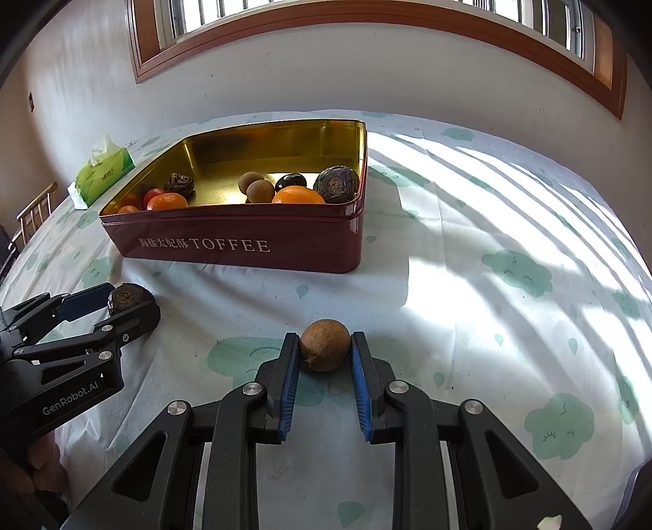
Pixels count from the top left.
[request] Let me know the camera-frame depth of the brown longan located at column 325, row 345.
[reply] Close to 10.7 cm.
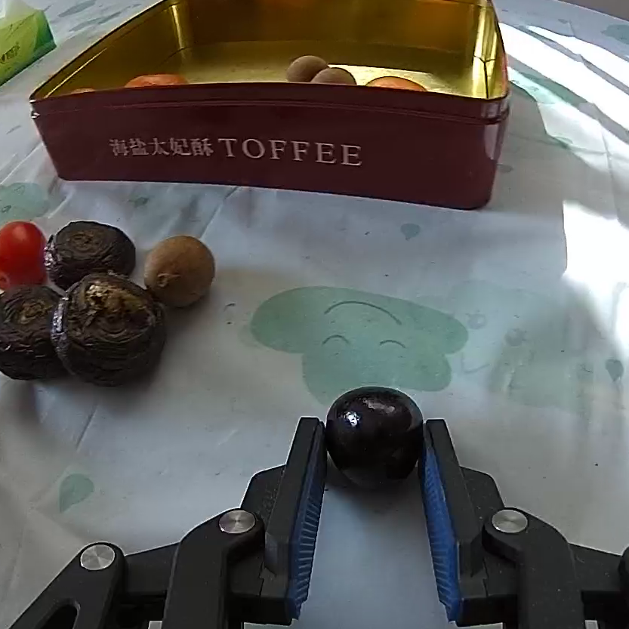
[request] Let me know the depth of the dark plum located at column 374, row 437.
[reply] Close to 10.7 cm.
